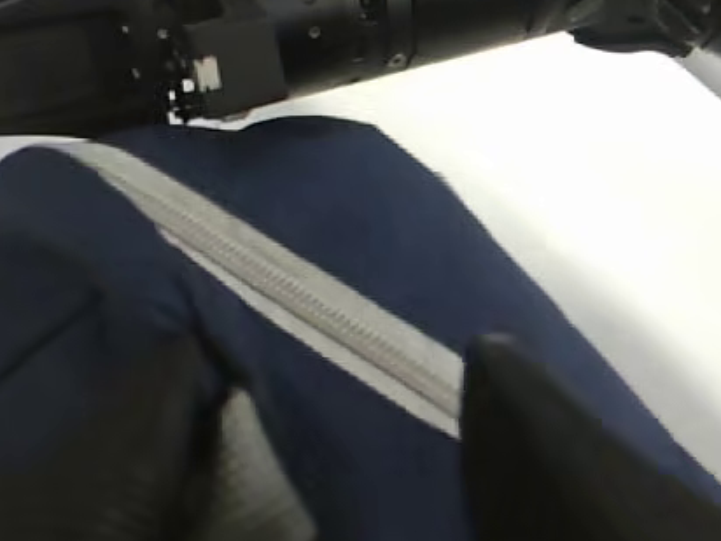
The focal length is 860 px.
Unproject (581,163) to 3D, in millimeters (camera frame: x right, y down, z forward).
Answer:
(132, -64, 519)

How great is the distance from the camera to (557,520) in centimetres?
8.6

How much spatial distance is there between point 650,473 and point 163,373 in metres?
0.054

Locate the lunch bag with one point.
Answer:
[340,242]

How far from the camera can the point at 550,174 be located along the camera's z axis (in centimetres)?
50.2

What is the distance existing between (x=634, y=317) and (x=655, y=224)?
0.076 metres

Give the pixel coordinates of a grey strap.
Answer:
(259,503)

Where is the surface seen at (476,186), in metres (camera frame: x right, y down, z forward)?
(0.064, -0.046, 0.472)

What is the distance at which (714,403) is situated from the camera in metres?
0.456

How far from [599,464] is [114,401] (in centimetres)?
5.1

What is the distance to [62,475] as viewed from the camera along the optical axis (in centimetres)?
8.0

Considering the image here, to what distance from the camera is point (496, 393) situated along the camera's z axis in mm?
105

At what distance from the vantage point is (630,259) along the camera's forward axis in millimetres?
490

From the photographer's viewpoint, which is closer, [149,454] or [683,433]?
[149,454]

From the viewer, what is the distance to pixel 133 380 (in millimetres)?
100

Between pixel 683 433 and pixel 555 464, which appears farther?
pixel 683 433

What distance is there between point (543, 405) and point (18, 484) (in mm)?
55

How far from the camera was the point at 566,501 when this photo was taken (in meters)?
0.083
